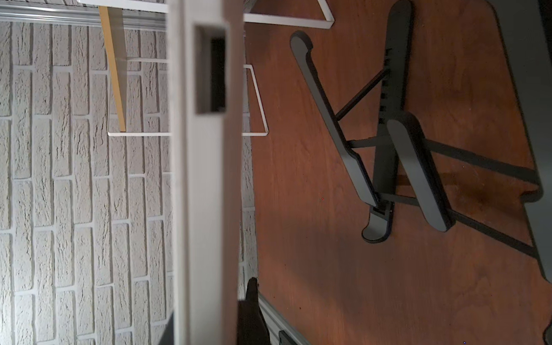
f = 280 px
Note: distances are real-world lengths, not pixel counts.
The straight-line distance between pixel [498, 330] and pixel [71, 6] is 97.1 centimeters.
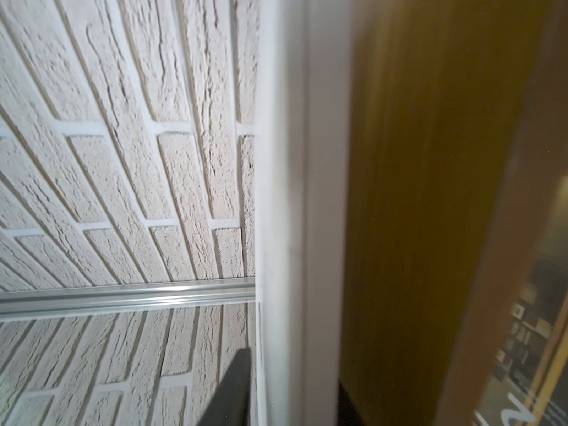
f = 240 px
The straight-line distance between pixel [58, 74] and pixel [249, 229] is 27.7 centimeters.
